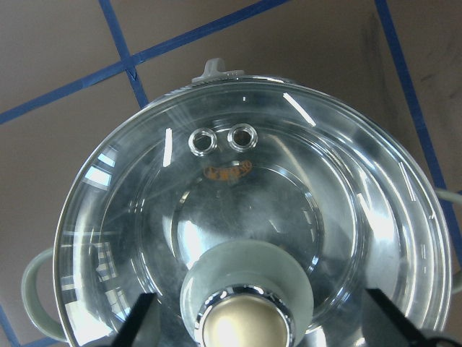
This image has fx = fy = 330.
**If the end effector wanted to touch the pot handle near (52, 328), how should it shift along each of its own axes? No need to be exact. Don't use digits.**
fourteen centimetres left, six centimetres down, seven centimetres forward

